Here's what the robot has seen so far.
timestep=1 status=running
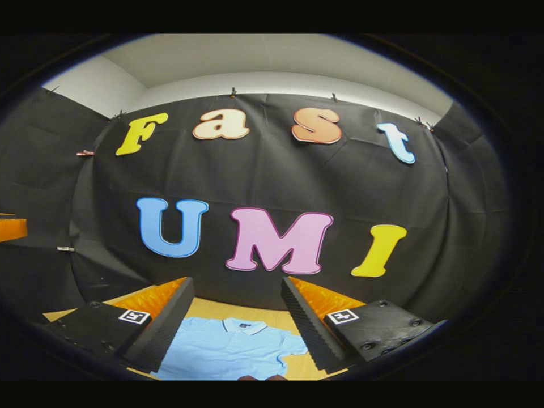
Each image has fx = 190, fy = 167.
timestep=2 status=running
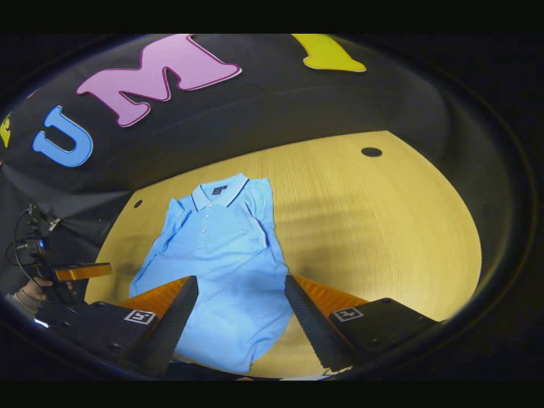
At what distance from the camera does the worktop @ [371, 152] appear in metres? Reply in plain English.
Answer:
Around 0.420m.
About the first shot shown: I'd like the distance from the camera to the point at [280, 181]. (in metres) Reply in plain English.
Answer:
Its depth is about 0.651m.
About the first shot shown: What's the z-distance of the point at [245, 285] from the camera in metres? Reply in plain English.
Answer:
Somewhere near 0.652m.
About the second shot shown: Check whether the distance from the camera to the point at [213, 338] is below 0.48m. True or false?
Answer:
True
